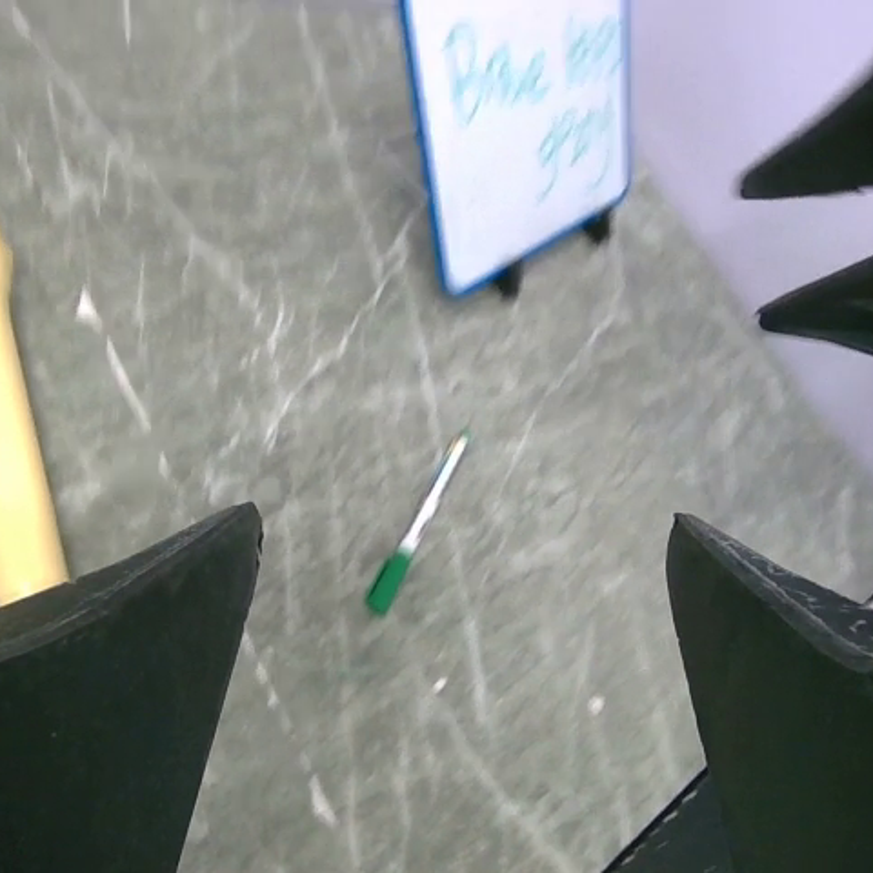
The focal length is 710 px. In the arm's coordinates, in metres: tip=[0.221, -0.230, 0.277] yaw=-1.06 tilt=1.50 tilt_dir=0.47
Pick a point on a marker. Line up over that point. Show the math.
Marker: at (390, 577)
Where the gripper would land: (217, 750)
Error right in the picture: about 0.075 m
Error up in the picture: about 0.101 m
Picture right, in the arm's axes = (cos(yaw), sin(yaw)) = (cos(-1.06), sin(-1.06)) = (0.489, -0.872)
Picture up, in the arm's axes = (-sin(yaw), cos(yaw)) = (0.872, 0.489)
Move = error right * picture right + error up * picture up = 0.075 * (0.489, -0.872) + 0.101 * (0.872, 0.489) = (0.125, -0.016) m
Target = tip + move = (0.221, -0.230) + (0.125, -0.016) = (0.346, -0.246) m
Distance to move = sqrt(0.125^2 + (-0.016)^2) = 0.126 m
Lined up before moving (within 0.02 m)? 0.126 >= 0.02, so no
